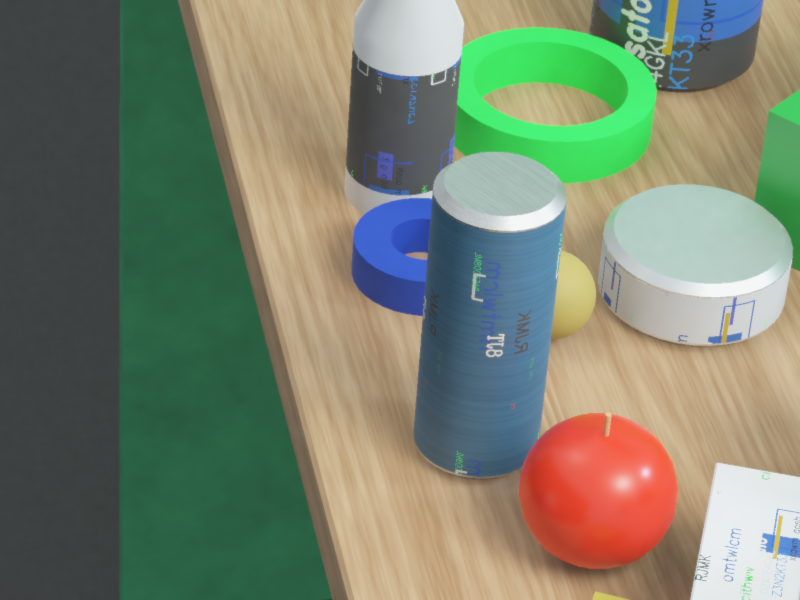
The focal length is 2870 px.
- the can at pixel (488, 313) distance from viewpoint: 114 centimeters
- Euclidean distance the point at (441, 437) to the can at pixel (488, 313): 7 centimeters
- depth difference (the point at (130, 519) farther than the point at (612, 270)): 69 centimeters
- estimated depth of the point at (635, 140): 138 centimeters
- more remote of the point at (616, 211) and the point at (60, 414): the point at (60, 414)
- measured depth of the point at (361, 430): 122 centimeters
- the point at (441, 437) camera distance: 118 centimeters
